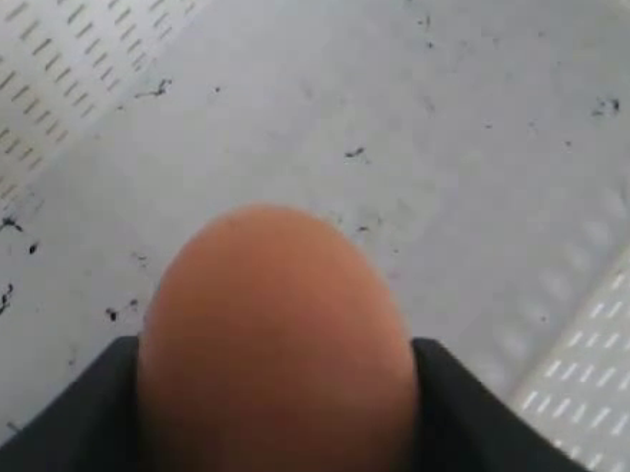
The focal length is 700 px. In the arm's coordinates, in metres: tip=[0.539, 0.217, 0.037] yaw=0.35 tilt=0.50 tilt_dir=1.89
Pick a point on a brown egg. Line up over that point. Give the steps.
Brown egg: pixel (275, 379)
Going straight down, the gripper lands at: (280, 392)
Error right in the image ≈ -0.002 m
Error up in the image ≈ 0.005 m
Image right, in the arm's axes = (cos(yaw), sin(yaw)) = (cos(0.35), sin(0.35)) = (0.939, 0.343)
Image up, in the arm's axes = (-sin(yaw), cos(yaw)) = (-0.343, 0.939)
Move = error right × image right + error up × image up = -0.002 × (0.939, 0.343) + 0.005 × (-0.343, 0.939) = (-0.004, 0.004) m
Goal = tip + move = (0.539, 0.217) + (-0.004, 0.004) = (0.535, 0.221) m
Distance to move = √((-0.004)² + 0.004²) = 0.006 m
Lined up before moving (within 0.02 m)? 0.006 < 0.02, so yes
